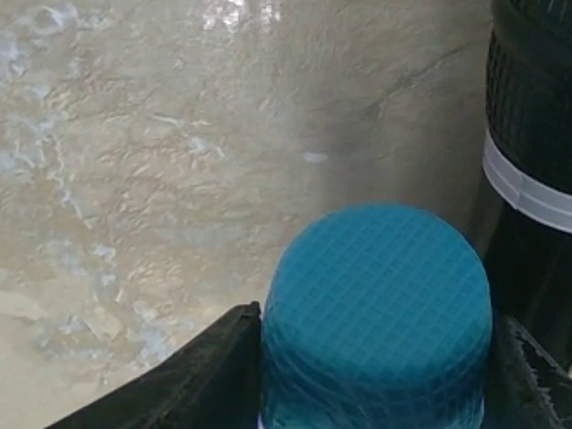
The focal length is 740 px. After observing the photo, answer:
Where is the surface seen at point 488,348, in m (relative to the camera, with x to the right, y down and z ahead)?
(0.035, 0.023, 0.125)

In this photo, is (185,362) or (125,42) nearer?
(185,362)

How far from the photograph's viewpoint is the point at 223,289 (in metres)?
0.207

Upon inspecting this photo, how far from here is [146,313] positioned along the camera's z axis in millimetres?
218

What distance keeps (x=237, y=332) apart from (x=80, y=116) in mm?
76

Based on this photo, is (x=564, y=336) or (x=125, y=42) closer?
(x=564, y=336)

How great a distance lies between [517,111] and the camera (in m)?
0.116

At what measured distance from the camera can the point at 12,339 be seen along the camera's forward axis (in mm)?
233

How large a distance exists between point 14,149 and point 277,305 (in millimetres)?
90

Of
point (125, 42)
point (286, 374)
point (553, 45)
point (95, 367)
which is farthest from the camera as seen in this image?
point (95, 367)

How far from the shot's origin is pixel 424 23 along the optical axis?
149mm

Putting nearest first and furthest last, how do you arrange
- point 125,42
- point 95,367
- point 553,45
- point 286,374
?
point 553,45 < point 286,374 < point 125,42 < point 95,367

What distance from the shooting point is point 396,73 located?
0.516 feet

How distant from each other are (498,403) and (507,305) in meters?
0.032

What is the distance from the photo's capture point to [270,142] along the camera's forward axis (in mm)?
174

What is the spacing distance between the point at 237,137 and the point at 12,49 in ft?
0.165

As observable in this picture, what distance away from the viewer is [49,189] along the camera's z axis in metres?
0.194

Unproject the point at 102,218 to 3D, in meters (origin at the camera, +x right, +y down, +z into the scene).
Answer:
(-0.045, 0.001, 0.197)

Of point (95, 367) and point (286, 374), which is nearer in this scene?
point (286, 374)

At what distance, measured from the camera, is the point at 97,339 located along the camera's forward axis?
22.8 cm

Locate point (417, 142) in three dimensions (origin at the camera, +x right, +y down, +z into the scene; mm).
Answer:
(30, -16, 168)

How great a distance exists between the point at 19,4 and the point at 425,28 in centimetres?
8.3
